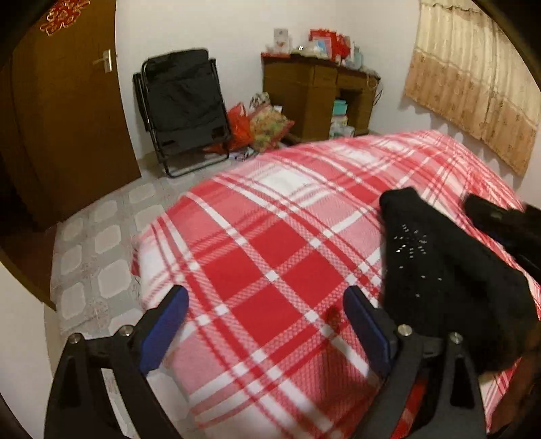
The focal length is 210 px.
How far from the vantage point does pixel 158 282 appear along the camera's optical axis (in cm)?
13.3

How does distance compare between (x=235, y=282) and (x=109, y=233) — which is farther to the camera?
(x=109, y=233)

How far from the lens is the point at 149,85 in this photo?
35.48 inches

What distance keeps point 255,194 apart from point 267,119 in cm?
146.2

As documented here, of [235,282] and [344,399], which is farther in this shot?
[235,282]

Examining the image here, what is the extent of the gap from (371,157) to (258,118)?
140.8 centimetres

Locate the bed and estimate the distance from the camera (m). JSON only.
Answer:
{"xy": [264, 257], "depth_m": 0.136}

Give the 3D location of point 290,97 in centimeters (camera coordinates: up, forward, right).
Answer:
(103.5, 134.9, 20.0)

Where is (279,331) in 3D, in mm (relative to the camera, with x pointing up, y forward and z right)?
(-55, 104, 8)

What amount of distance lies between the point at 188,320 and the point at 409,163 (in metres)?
0.364

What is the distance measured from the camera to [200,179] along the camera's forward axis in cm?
123.8

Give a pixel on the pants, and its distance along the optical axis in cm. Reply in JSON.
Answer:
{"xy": [440, 270], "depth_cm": 11.2}

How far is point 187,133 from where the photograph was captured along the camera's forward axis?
1170mm

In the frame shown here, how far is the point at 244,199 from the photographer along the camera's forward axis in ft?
0.579

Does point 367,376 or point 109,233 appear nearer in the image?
point 367,376

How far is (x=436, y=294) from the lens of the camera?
0.101 metres

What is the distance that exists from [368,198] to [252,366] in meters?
0.176

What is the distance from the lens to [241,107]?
52.40 inches

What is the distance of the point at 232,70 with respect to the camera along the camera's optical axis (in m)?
1.253
